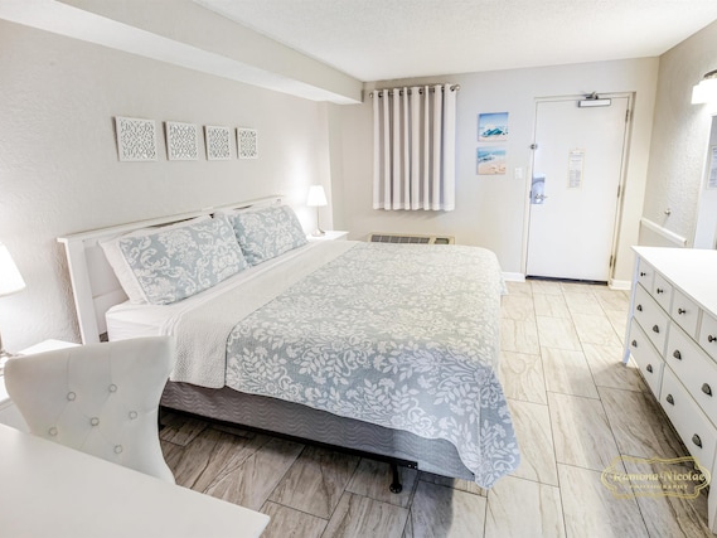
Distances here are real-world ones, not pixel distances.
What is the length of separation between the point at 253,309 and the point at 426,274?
118 centimetres

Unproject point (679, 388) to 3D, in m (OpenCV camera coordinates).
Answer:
(1.54, 0.57, 1.94)

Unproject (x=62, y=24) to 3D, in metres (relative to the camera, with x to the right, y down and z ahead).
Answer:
(-1.38, -1.14, 2.00)

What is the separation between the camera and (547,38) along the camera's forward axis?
10.6ft

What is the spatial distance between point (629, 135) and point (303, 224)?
3500mm

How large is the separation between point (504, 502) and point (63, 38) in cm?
306

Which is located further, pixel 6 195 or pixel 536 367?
pixel 536 367

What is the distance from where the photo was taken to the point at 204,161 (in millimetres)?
3150

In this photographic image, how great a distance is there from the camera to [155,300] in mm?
2308

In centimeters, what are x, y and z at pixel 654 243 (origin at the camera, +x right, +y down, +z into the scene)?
(273, -23, 374)

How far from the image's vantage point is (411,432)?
1.75m

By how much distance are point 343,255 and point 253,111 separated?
4.89 feet

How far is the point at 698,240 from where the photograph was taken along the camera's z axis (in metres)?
2.80

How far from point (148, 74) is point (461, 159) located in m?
3.25

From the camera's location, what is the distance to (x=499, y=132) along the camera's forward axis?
14.9 feet

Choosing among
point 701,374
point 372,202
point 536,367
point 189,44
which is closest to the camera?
point 701,374

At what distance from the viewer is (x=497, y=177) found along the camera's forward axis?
4.65 metres

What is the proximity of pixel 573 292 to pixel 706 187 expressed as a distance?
1.80m

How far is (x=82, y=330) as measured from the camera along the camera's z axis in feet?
7.48

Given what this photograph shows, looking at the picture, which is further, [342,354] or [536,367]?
[536,367]

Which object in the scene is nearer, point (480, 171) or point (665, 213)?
point (665, 213)

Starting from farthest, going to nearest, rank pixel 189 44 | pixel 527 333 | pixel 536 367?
pixel 527 333
pixel 536 367
pixel 189 44

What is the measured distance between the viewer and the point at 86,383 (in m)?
1.23
